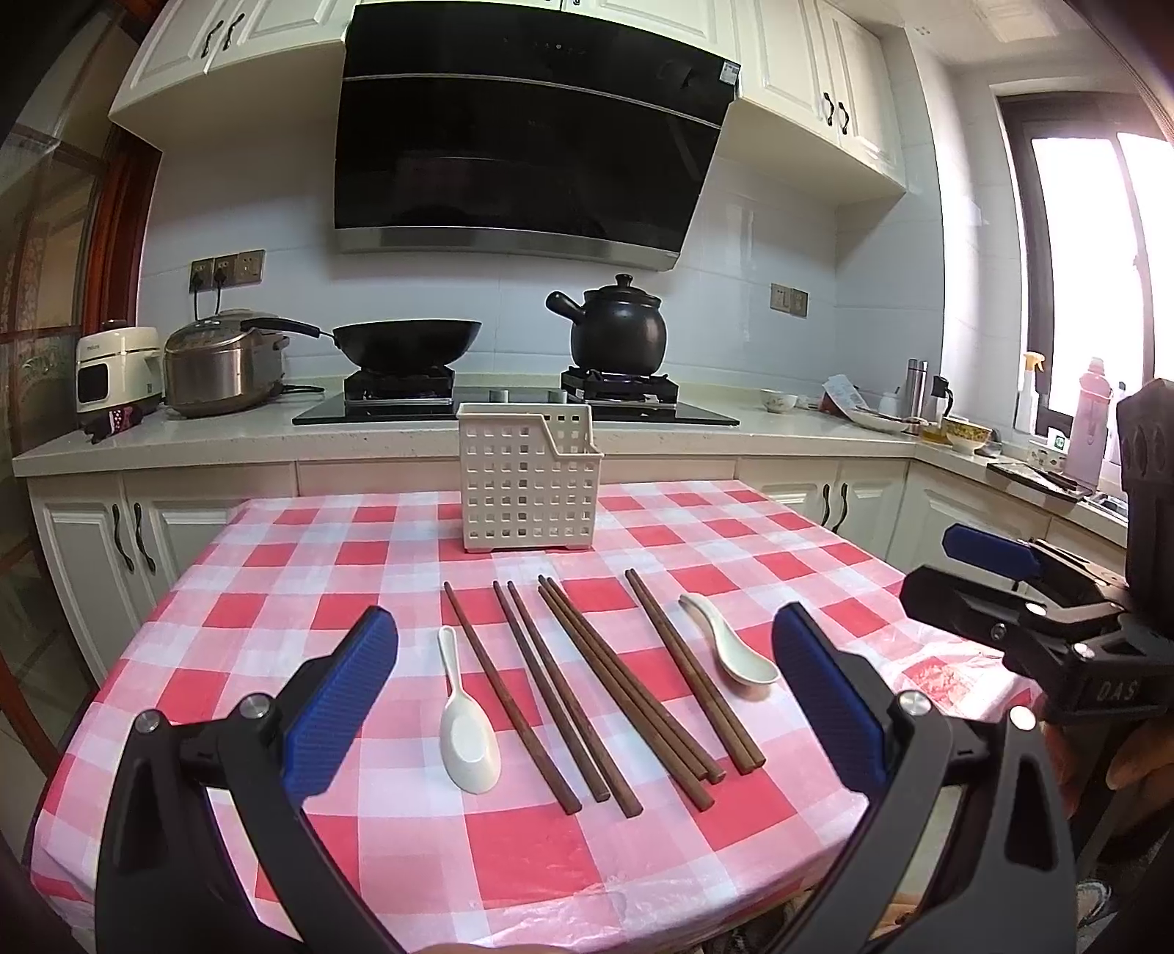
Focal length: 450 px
To move the view from the wok over to the rice cooker, should the frame pan left or right?
Left.
Does the right side of the frame lie nearer to the wok than the left side does?
No.
Looking at this photo directly, which side of the picture is the rice cooker on, left or right?
Left.
